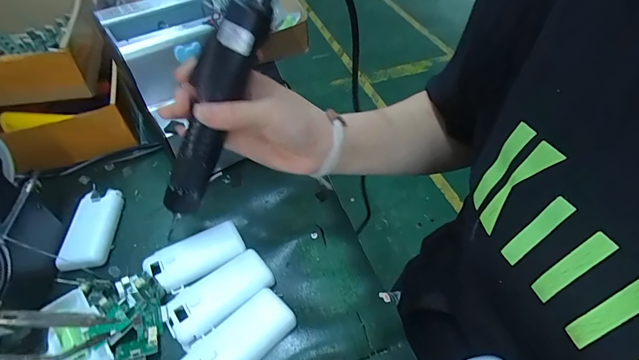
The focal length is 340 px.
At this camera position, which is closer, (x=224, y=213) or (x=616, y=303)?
(x=616, y=303)

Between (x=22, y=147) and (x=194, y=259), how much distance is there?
0.26 meters

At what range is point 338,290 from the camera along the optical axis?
0.32m

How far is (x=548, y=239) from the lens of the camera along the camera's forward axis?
198 millimetres

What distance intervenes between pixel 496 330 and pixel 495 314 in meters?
0.01

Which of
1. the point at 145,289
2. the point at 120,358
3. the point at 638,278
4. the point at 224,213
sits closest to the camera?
the point at 638,278

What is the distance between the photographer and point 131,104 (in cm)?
48.9

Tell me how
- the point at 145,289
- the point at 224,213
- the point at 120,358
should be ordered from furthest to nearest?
1. the point at 224,213
2. the point at 145,289
3. the point at 120,358

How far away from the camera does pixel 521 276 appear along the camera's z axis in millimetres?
210

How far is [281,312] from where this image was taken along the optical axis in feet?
0.94

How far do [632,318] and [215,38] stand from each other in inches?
12.04

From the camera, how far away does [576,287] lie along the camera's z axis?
18.5 cm

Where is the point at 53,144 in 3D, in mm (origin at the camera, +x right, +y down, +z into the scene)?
(-320, -43, 408)

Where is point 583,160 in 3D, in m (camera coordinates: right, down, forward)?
(0.144, -0.011, 0.185)

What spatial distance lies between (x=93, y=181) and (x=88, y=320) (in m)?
0.26

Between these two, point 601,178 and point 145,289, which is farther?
point 145,289

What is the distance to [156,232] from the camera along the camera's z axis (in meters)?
0.36

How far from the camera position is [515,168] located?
0.22 meters

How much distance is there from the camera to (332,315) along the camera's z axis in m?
0.30

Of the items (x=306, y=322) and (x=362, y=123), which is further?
(x=362, y=123)

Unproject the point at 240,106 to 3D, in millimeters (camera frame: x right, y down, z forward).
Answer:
(-64, -60, 275)

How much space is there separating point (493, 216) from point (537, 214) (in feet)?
0.10

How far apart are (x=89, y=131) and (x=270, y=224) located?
0.26 meters
